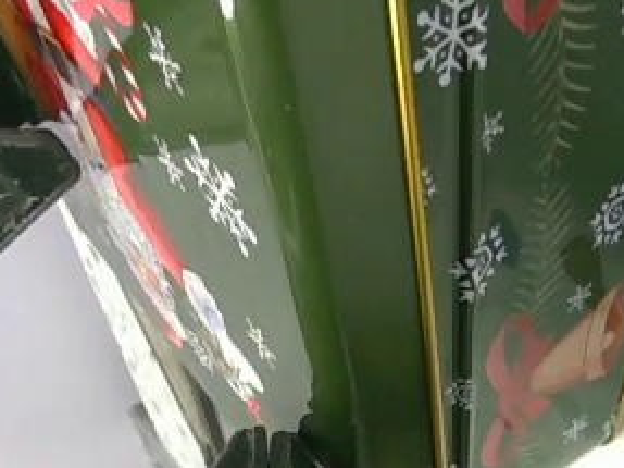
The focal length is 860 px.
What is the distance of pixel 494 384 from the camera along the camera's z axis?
0.132 metres

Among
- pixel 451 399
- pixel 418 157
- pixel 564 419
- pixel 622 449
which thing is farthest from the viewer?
pixel 622 449

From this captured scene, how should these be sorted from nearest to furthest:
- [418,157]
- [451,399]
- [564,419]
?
[418,157] → [451,399] → [564,419]

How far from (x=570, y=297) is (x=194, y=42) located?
7.1 cm

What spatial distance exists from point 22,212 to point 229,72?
0.112 metres

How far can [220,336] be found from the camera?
15.4 cm

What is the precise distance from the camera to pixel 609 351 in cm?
14.9

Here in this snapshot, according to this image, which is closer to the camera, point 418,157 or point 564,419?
point 418,157

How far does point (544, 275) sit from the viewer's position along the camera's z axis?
0.413 ft

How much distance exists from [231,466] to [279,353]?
0.059ft

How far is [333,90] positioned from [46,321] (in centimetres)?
74.4

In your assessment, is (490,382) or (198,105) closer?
(198,105)

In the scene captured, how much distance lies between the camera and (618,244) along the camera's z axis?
0.133 meters

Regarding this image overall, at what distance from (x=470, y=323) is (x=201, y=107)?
1.90 inches

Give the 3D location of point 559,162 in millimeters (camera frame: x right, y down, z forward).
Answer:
(32, -9, 115)

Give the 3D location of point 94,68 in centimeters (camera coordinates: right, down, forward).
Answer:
(-3.4, -2.6, 13.8)

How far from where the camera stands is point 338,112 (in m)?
0.091

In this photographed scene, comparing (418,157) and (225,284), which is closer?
(418,157)

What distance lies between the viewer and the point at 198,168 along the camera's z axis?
11.5 centimetres

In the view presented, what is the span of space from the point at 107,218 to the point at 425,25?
0.127 metres

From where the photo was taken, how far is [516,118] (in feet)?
0.349

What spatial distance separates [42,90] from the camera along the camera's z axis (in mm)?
189

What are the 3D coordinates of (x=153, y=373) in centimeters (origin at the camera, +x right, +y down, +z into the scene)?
(-12.4, 10.9, 65.9)
